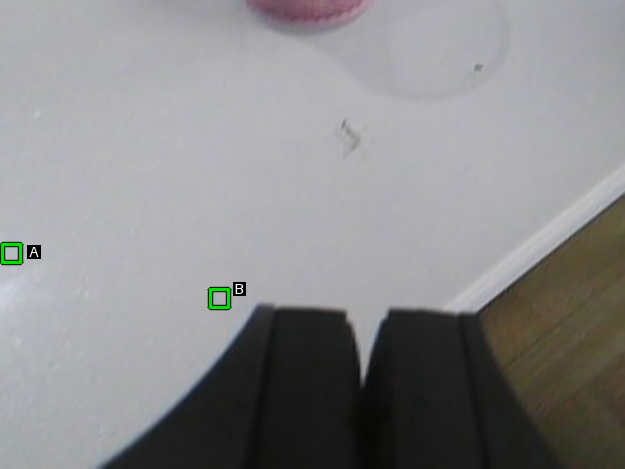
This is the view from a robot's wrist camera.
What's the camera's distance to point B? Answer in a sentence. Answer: Point B has a depth from the camera of 36.7 cm.
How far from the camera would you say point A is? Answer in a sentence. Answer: In camera coordinates, point A has a depth of 38.1 cm.
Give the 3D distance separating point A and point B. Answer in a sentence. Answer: The actual distance between point A and point B is close to 9.3 cm.
